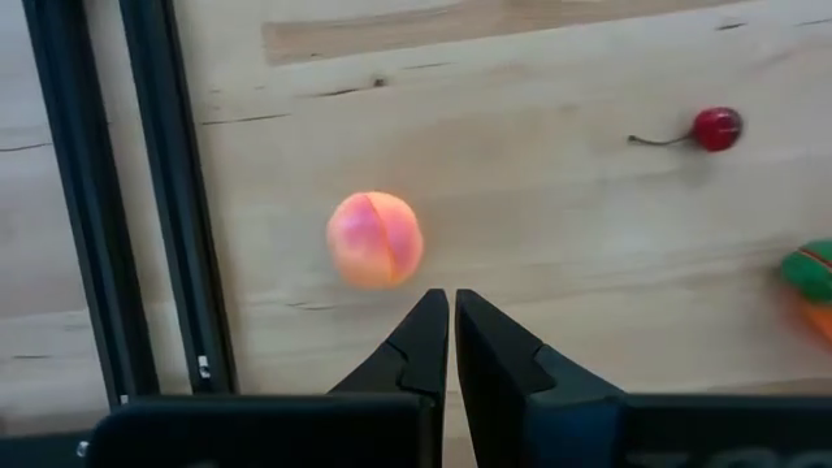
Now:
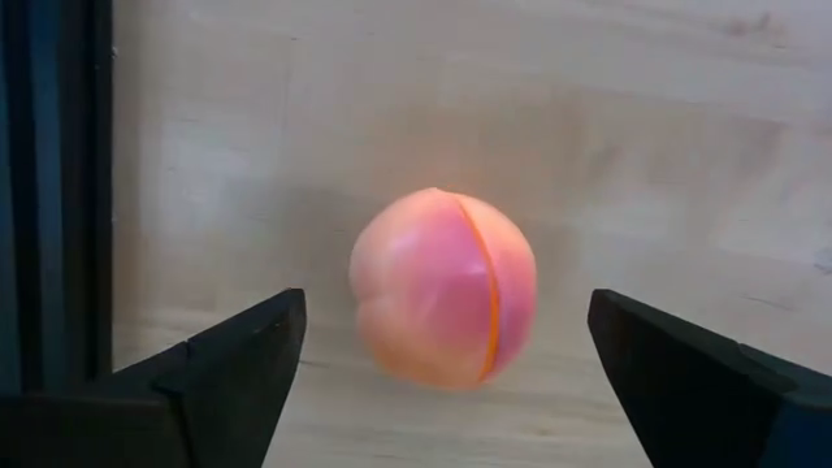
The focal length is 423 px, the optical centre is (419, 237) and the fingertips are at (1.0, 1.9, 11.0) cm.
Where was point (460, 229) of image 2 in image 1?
[367, 210]
